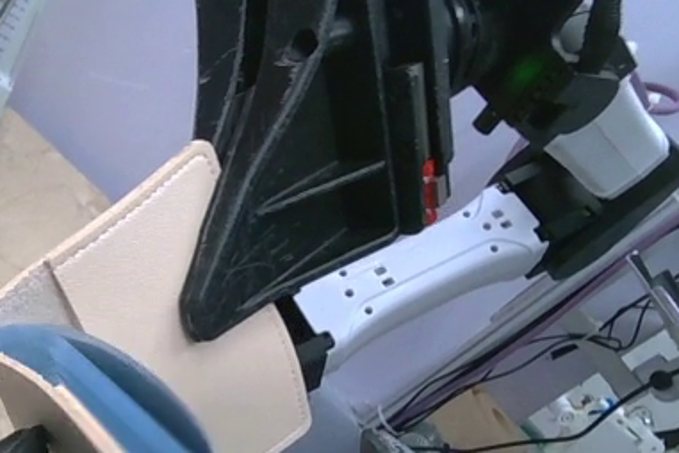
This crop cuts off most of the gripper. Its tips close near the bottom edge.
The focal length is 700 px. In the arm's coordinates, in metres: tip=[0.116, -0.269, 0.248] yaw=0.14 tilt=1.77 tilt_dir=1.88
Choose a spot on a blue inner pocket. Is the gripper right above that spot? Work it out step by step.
Blue inner pocket: pixel (139, 414)
Spot straight below the gripper: below the image
Gap right in the image ≈ -0.018 m
Gap up in the image ≈ -0.008 m (as if seen from straight overhead; perspective puts the point's pixel above the landing spot)
Image right, in the arm's axes = (cos(yaw), sin(yaw)) = (cos(0.14), sin(0.14)) = (0.990, 0.140)
Image up, in the arm's axes = (-sin(yaw), cos(yaw)) = (-0.140, 0.990)
Move = gap right × image right + gap up × image up = -0.018 × (0.990, 0.140) + (-0.008) × (-0.140, 0.990) = (-0.017, -0.010) m
New position = tip + move = (0.116, -0.269) + (-0.017, -0.010) = (0.099, -0.279) m
Distance to move = √((-0.017)² + (-0.010)²) = 0.01972 m
Lined up (within 0.02 m)? 0.01972 < 0.02, so yes
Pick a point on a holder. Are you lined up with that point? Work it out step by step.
Holder: pixel (168, 298)
Spot straight below the gripper: below the image
Gap right in the image ≈ -0.015 m
Gap up in the image ≈ 0.041 m
Image right, in the arm's axes = (cos(yaw), sin(yaw)) = (cos(0.14), sin(0.14)) = (0.990, 0.140)
Image up, in the arm's axes = (-sin(yaw), cos(yaw)) = (-0.140, 0.990)
Move = gap right × image right + gap up × image up = -0.015 × (0.990, 0.140) + 0.041 × (-0.140, 0.990) = (-0.021, 0.038) m
New position = tip + move = (0.116, -0.269) + (-0.021, 0.038) = (0.095, -0.231) m
Distance to move = √((-0.021)² + 0.038²) = 0.043 m
Lined up (within 0.02 m)? 0.043 ≥ 0.02, so no
